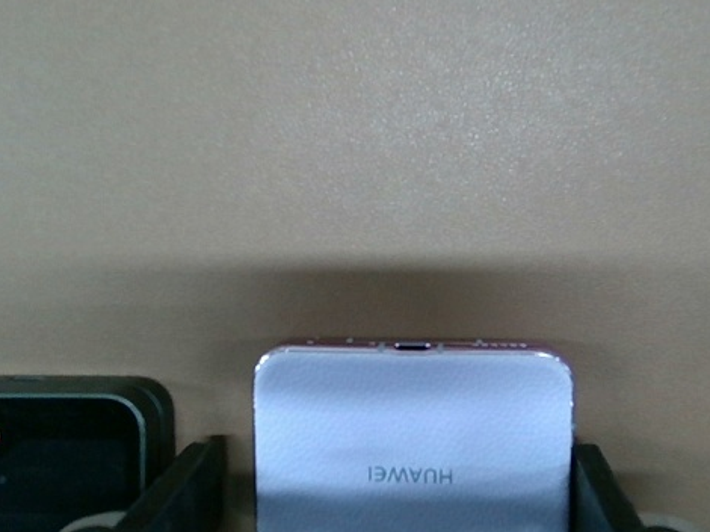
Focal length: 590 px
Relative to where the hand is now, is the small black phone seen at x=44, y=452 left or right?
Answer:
left
